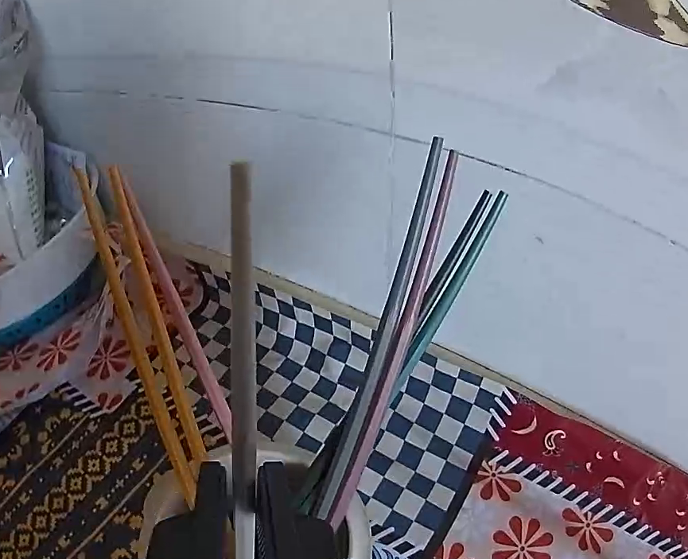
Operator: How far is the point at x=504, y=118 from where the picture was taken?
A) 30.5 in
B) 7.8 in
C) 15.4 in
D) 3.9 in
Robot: B)
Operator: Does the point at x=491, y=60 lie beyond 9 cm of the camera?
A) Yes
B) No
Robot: A)
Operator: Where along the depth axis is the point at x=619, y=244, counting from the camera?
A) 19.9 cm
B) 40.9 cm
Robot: A)
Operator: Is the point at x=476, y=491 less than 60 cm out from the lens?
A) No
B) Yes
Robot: B)
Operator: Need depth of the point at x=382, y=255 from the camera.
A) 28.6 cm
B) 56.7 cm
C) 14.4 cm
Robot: A)
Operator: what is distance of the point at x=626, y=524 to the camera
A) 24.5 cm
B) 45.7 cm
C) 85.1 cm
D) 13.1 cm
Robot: A)
